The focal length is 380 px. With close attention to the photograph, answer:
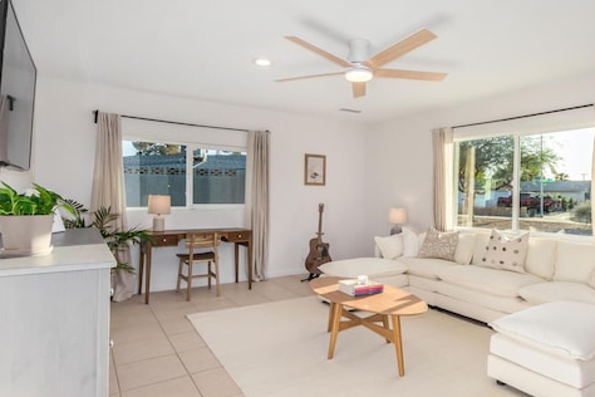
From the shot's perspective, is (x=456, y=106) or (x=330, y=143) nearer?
(x=456, y=106)

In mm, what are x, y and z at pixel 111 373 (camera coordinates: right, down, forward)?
(-1322, 1252, 2903)

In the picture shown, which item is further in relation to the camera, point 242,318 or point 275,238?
point 275,238

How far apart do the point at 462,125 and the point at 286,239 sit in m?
3.08

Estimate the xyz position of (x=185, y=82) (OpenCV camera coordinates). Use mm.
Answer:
(-1267, -1332, 4470)

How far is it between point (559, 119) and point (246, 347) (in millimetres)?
3920

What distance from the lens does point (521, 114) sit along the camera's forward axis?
14.0ft

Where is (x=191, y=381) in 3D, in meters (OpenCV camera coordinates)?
(-0.73, 1.28, 2.79)

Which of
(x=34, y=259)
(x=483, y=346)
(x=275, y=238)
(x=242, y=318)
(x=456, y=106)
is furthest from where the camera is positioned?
(x=275, y=238)

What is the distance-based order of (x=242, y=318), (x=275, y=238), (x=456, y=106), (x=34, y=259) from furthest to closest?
(x=275, y=238) > (x=456, y=106) > (x=242, y=318) > (x=34, y=259)

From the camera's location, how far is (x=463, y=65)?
347cm

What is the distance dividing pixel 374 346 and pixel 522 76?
3037 mm

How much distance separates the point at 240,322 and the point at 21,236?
263cm

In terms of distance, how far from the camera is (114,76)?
14.2ft

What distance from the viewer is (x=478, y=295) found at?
374 centimetres

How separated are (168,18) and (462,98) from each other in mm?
3557

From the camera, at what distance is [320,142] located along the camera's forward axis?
20.7 ft

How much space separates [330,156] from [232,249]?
7.26 feet

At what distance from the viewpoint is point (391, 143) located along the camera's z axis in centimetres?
619

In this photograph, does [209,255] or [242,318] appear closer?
[242,318]

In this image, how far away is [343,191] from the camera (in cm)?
660

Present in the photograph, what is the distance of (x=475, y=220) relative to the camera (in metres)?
4.96

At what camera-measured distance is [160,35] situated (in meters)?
3.12
